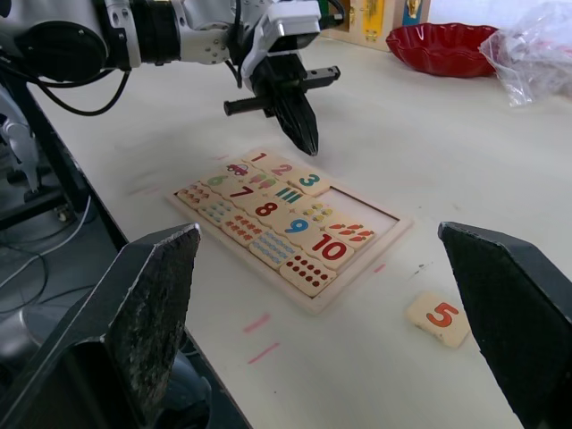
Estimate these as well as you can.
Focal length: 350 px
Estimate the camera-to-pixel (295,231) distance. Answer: From the lens, pixel (295,231) is about 290mm away.
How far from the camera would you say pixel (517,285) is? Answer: The distance from the camera to pixel (517,285) is 68mm.
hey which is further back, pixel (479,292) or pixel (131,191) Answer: Of pixel (479,292) and pixel (131,191), the one sitting further away is pixel (131,191).
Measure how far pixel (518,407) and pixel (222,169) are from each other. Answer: A straight line from pixel (518,407) to pixel (222,169) would be 335mm long.
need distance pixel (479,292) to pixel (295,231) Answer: Pixel (479,292) and pixel (295,231) sit about 210mm from each other.
